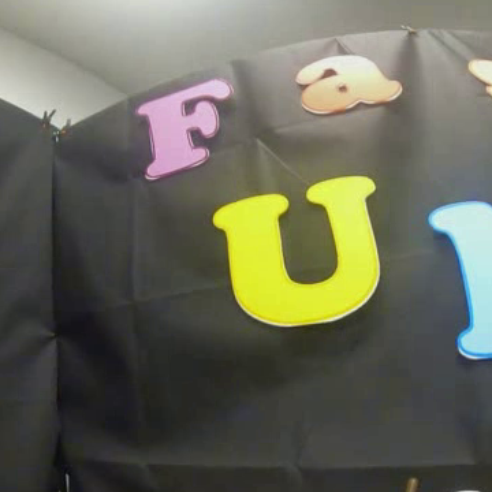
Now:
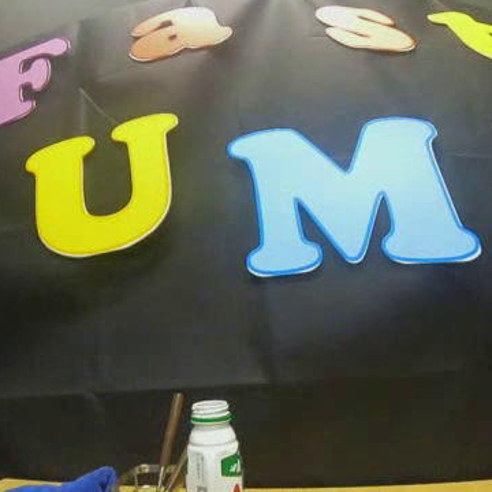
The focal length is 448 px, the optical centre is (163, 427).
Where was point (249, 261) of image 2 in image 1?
[459, 342]
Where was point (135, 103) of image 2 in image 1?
[321, 160]
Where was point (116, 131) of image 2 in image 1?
[311, 192]
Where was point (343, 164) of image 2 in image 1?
out of view
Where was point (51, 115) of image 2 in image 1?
[229, 166]
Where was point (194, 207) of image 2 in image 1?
[396, 278]
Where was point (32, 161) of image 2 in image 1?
[219, 217]
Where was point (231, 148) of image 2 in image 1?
[431, 220]
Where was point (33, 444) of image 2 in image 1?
out of view
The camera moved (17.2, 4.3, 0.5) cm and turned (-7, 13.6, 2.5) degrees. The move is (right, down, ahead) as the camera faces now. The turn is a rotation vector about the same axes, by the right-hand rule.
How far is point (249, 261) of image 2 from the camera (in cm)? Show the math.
Same point in image 1: (459, 342)
Lens distortion: too large to triangulate
Depth ≈ 62.9 cm
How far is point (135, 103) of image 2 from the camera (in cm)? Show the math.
Same point in image 1: (321, 160)
Lens distortion: too large to triangulate
Depth ≈ 63.4 cm
